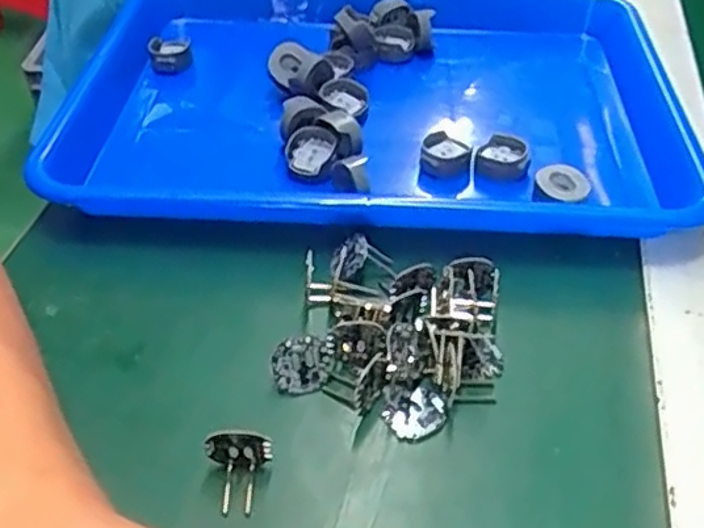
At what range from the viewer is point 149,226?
395 mm

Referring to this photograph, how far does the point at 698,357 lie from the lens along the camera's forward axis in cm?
33.5

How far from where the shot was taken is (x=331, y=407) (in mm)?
315

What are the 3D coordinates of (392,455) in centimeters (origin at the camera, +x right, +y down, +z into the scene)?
(1.5, 7.2, 30.2)

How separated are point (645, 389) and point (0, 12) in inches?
95.50

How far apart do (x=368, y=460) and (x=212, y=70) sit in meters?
0.37

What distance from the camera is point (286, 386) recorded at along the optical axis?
0.32 meters

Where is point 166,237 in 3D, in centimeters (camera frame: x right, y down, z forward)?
(-9.0, -1.3, 39.0)

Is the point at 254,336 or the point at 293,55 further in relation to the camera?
the point at 293,55

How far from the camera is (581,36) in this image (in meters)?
0.54

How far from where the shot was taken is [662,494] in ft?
0.94

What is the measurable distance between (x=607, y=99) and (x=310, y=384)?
0.28 metres

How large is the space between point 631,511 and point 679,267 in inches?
5.57

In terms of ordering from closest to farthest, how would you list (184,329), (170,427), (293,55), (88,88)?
(170,427) < (184,329) < (293,55) < (88,88)

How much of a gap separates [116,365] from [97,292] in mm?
46

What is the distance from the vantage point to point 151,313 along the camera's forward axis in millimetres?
350

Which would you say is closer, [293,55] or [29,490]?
[29,490]

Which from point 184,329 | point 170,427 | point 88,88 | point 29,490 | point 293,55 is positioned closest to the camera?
point 29,490

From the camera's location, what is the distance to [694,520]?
0.28 metres

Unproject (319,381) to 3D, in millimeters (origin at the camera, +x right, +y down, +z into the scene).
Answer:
(-13, 47, 320)

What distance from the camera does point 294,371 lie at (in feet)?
1.05

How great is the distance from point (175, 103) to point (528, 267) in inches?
10.53

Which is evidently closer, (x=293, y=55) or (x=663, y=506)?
(x=663, y=506)
